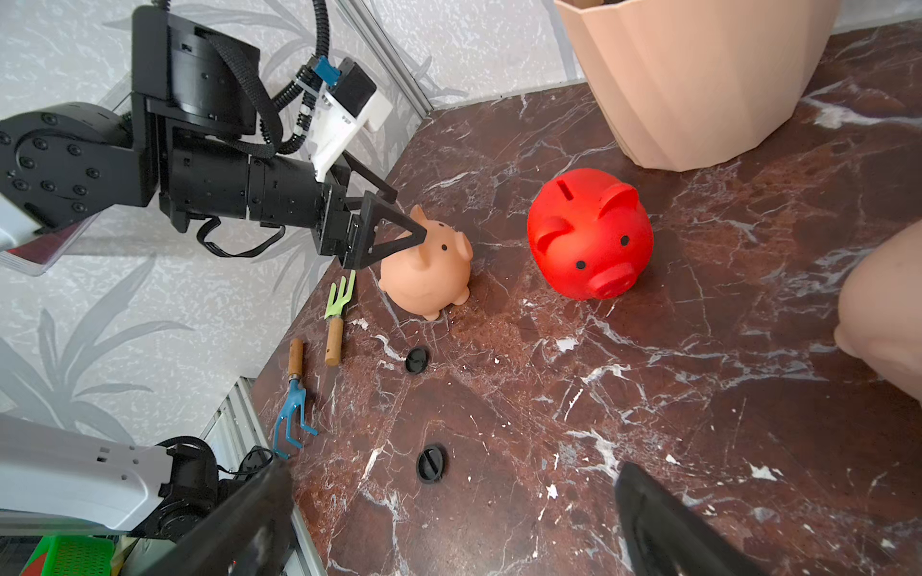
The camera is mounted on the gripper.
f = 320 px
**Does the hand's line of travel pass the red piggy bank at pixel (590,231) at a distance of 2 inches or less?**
no

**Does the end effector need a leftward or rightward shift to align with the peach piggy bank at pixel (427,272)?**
My answer: left.

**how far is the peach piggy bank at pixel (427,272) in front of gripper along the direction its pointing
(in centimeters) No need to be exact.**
Around 28 centimeters to go.

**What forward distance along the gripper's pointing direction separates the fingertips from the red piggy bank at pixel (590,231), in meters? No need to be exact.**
Still 0.19 meters.

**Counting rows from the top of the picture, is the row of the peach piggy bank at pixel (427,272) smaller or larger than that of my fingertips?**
The row number is smaller for the peach piggy bank at pixel (427,272).

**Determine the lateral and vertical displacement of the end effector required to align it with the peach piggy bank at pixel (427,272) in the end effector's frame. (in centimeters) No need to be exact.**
Move the gripper 3 centimeters left and 6 centimeters down.

